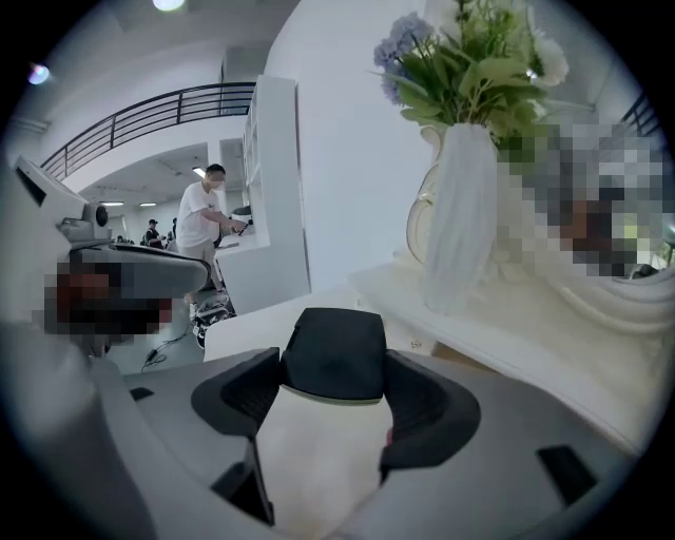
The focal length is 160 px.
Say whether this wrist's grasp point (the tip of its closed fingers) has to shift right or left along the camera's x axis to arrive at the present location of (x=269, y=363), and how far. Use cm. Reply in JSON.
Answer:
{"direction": "left", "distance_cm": 3.4}

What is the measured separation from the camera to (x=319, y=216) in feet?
2.699

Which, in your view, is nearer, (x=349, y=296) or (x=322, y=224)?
(x=349, y=296)

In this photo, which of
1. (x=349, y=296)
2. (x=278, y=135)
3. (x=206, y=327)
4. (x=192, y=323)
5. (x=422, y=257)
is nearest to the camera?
(x=422, y=257)

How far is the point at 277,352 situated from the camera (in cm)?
9.9

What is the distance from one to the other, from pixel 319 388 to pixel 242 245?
122.2cm

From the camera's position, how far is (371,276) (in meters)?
0.291

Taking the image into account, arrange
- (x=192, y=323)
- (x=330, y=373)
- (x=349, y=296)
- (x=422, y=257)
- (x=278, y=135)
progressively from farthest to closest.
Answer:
(x=192, y=323) > (x=278, y=135) > (x=349, y=296) > (x=422, y=257) > (x=330, y=373)

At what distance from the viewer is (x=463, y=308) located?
164mm

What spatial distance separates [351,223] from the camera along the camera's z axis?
57.7cm

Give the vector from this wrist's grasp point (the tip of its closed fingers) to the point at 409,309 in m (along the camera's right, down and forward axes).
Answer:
(0.107, -0.006, 0.089)

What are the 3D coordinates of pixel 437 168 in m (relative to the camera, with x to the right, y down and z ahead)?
(0.166, -0.169, 0.202)

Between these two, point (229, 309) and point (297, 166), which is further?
point (229, 309)

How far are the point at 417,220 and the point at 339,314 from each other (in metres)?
0.241

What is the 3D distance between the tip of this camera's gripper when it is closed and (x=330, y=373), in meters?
0.018

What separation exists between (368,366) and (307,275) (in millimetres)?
1151

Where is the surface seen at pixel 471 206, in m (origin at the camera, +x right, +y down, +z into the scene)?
(0.126, -0.062, 0.112)

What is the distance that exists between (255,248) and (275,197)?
346 millimetres

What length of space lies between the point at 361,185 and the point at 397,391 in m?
0.539

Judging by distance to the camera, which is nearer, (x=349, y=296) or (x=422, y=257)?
(x=422, y=257)

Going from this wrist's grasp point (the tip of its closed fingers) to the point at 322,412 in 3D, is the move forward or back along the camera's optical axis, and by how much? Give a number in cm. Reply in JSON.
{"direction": "forward", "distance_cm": 5.0}

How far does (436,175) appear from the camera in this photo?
0.208m

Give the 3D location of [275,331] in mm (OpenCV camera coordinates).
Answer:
(-112, 112, 288)

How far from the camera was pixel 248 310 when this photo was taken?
1065 millimetres

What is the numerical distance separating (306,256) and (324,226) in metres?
0.423

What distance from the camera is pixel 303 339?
11.1cm

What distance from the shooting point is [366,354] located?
4.04 inches
